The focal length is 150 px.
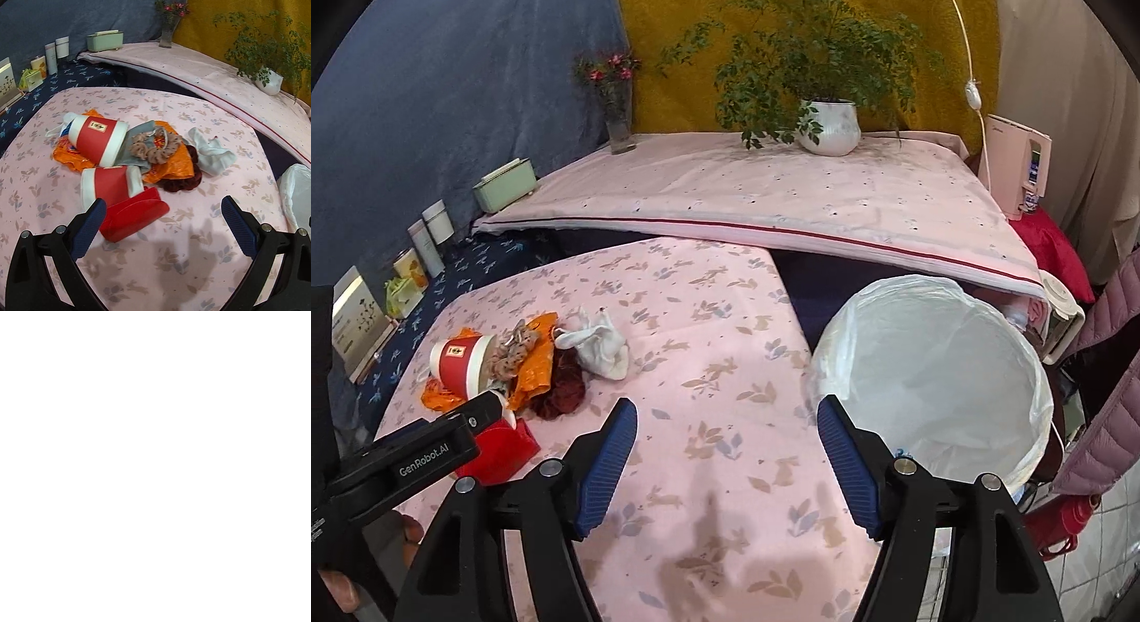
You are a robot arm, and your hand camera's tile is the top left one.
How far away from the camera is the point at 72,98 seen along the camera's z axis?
387 mm

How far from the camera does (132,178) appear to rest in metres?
0.178

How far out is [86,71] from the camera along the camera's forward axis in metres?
0.607

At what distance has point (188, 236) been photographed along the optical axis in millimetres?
181

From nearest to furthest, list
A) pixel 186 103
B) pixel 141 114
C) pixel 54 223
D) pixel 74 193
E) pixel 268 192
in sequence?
pixel 54 223 < pixel 74 193 < pixel 268 192 < pixel 141 114 < pixel 186 103

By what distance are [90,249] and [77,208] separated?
65 millimetres

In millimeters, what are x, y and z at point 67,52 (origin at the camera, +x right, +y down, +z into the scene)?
(-518, -593, 583)

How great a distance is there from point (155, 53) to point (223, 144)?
0.678 m

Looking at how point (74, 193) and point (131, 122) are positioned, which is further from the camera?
point (131, 122)

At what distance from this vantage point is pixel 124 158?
0.220m

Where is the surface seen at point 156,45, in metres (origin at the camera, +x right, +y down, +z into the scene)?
(-0.005, -0.822, 0.880)

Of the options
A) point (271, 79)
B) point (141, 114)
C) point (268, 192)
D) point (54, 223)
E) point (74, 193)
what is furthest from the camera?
point (271, 79)

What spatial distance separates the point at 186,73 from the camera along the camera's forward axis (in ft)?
1.487

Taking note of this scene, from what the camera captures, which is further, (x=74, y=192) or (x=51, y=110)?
(x=51, y=110)

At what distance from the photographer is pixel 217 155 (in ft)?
0.732

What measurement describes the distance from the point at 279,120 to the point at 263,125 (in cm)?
14.1

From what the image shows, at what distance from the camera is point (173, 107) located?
377 mm

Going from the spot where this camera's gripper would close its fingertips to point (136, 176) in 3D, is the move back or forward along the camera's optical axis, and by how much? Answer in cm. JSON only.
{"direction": "forward", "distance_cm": 5.3}

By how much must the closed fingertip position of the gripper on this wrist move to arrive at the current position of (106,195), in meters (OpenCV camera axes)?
(-0.070, 0.017, 0.047)

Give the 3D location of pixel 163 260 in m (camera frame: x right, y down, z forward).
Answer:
(0.009, 0.138, 0.158)

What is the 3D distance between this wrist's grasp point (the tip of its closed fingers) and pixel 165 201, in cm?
9.0

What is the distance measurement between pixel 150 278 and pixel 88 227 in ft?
0.432

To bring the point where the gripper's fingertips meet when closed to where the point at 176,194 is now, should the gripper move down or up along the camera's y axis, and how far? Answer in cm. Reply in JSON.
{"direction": "down", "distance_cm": 2.6}

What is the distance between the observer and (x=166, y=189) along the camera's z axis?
22.2 cm

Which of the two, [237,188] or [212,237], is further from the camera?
[237,188]

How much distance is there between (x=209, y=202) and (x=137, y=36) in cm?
120.0

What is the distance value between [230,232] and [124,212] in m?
0.163
